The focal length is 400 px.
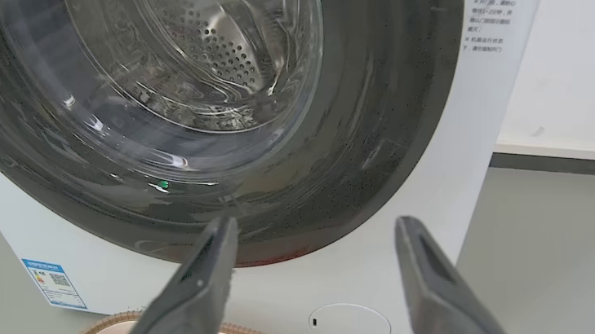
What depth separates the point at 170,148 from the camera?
0.444m

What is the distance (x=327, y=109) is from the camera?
34.8 cm

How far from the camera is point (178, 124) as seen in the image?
17.75 inches

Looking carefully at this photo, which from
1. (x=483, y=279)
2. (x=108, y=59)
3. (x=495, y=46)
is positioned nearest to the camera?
(x=495, y=46)

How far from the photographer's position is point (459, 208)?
0.401m

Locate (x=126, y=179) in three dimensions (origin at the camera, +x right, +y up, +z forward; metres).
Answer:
(-0.185, -0.014, 0.441)

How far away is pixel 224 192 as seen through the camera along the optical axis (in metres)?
0.422

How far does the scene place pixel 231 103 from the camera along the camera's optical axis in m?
0.434

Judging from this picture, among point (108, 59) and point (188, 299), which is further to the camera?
point (108, 59)

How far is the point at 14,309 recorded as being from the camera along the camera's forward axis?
70.6cm

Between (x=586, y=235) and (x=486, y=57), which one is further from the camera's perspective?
(x=586, y=235)

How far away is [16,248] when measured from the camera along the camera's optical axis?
0.587 m

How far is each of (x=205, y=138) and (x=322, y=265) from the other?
204 millimetres

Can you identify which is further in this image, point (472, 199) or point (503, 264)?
point (503, 264)

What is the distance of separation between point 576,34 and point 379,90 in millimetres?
764

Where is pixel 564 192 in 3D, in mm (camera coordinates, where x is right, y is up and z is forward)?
(625, -59, 921)

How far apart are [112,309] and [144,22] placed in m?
0.459

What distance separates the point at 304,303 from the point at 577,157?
829mm

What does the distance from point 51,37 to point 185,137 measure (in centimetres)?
15.7

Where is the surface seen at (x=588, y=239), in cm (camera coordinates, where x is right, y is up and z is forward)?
(59.5, -14.7, 79.1)

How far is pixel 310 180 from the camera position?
1.253 feet

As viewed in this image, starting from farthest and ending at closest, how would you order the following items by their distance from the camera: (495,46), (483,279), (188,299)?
(483,279) → (495,46) → (188,299)

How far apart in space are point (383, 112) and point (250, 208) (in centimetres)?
17.3
